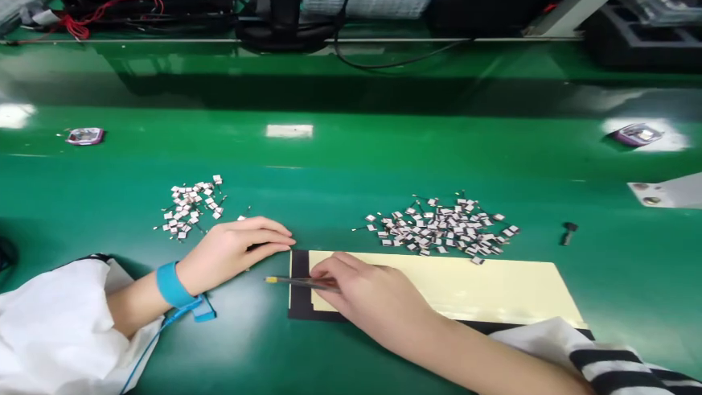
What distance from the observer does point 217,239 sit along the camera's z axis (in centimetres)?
19.6

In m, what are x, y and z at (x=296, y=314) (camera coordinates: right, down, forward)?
(-0.052, 0.151, 0.238)

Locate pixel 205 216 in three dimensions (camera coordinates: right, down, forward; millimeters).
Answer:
(-167, 31, 258)

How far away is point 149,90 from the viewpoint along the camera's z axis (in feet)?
1.89

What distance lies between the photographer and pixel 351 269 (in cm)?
22.2

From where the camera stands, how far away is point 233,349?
20.3 cm

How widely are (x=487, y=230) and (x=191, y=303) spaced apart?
1.072 feet

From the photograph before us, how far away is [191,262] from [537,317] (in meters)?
0.33

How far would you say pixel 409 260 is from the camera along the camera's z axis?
0.30 metres

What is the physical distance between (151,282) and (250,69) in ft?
2.10

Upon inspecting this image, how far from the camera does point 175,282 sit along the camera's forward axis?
0.18 meters

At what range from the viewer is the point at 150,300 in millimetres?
169

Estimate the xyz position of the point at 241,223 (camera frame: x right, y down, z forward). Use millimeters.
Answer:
(-101, 33, 219)

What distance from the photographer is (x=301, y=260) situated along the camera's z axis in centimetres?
26.5

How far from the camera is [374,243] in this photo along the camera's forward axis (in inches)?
11.78
